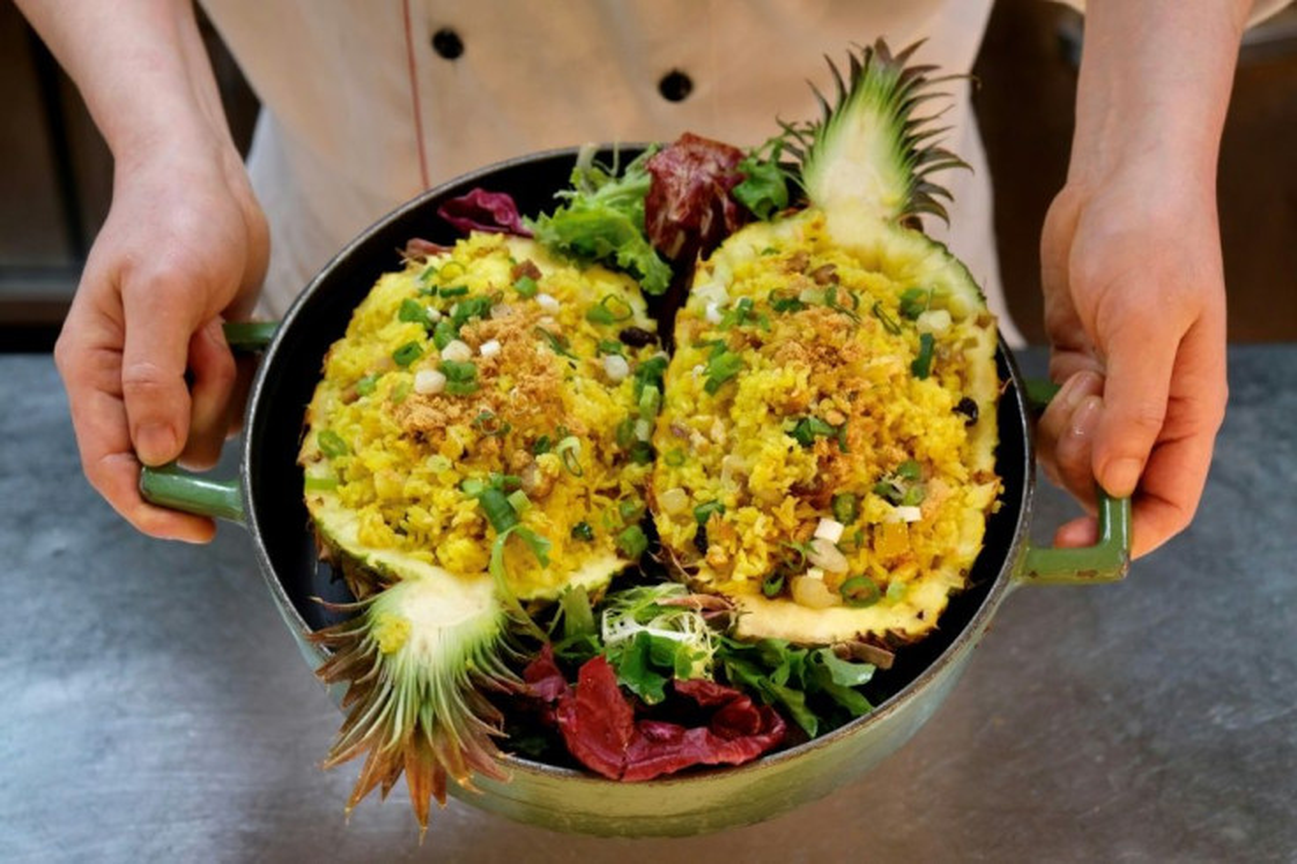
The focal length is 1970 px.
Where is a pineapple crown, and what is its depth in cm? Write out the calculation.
Position in the image: (874, 138)
Endpoints: (871, 210), (881, 39)
Apparent span = √((881 − 871)² + (210 − 39)²) = 171 px
Physical span ≈ 7.0 cm
Depth = focal length × physical span / apparent span = 1970 × 7.0 / 171 = 80.6 cm
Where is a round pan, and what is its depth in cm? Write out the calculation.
Position in the image: (557, 783)
Endpoints: (247, 417), (952, 685)
Apparent span = √((952 − 247)² + (685 − 417)²) = 754 px
Physical span ≈ 27.9 cm
Depth = focal length × physical span / apparent span = 1970 × 27.9 / 754 = 72.9 cm
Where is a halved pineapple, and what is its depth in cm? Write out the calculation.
Position in the image: (832, 392)
Endpoints: (806, 640), (880, 43)
Apparent span = √((880 − 806)² + (640 − 43)²) = 602 px
Physical span ≈ 22.6 cm
Depth = focal length × physical span / apparent span = 1970 × 22.6 / 602 = 74.0 cm
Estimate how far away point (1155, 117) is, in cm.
77.0
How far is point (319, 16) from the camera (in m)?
0.904
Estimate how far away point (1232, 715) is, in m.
0.837
